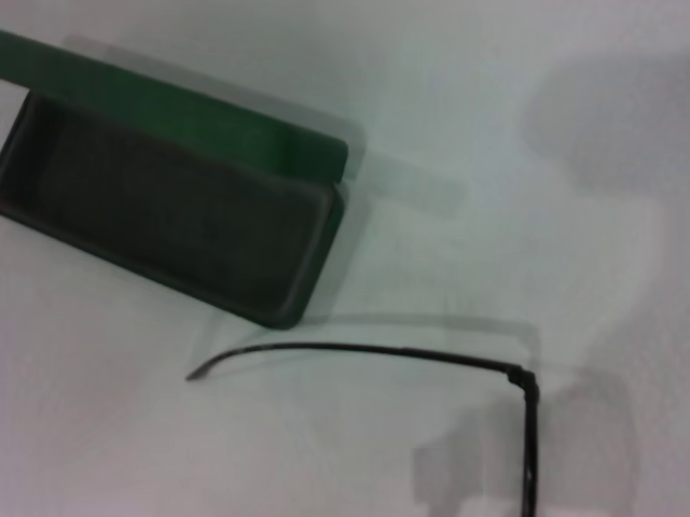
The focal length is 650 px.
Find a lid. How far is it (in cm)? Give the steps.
Pixel: (233, 135)
Endpoints: (159, 138), (177, 86)
Span in pixels = √((177 − 159)² + (138 − 86)²) = 55 px
Actual span ≈ 1.8 cm
Depth = focal length × actual span ÷ span in pixels = 650 × 1.8 ÷ 55 = 21.3 cm
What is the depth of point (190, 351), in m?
0.283
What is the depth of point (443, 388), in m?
0.258
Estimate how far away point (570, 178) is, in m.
0.258
